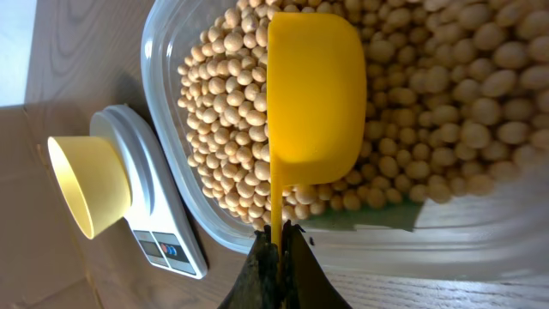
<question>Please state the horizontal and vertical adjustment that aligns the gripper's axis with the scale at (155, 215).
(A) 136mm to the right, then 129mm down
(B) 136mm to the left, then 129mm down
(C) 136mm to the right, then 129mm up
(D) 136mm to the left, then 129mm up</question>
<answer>(B)</answer>
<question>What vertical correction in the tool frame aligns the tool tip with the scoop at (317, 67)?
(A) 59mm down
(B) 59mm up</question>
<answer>(B)</answer>
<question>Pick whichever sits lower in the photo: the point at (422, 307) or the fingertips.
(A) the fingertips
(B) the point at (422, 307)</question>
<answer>(B)</answer>
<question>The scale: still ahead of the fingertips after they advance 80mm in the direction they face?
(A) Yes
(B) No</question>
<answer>(A)</answer>
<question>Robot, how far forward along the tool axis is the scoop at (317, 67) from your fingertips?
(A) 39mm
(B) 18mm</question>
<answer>(B)</answer>
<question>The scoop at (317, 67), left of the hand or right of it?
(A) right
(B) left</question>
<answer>(A)</answer>
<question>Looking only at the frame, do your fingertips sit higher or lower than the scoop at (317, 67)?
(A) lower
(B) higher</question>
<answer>(A)</answer>
